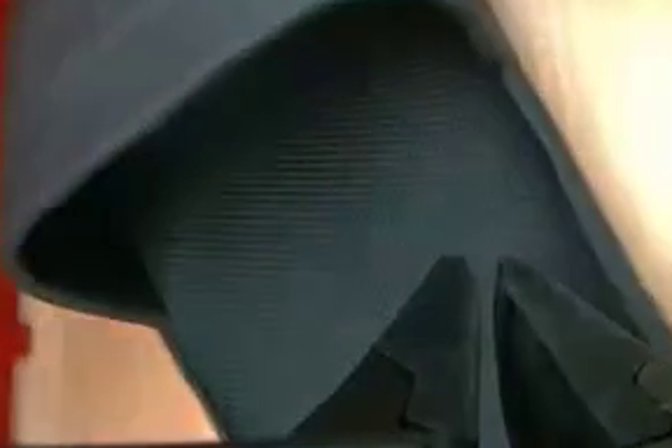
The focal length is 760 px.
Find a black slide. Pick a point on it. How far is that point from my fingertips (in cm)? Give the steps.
Where the fingertips would meet: at (484, 282), depth ~ 11.0 cm
Black slide: at (281, 138), depth ~ 14.8 cm
Forward = object depth - fingertip depth = 14.8 - 11.0 = 3.8 cm
Right of the fingertips ~ -3.6 cm
Down from the fingertips ~ -2.1 cm
Total distance = sqrt(forward**2 + right**2 + down**2) = sqrt(3.8**2 + (-3.6)**2 + (-2.1)**2) = 5.6 cm
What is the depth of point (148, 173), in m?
0.152
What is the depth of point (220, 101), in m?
0.148
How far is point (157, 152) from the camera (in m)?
0.151
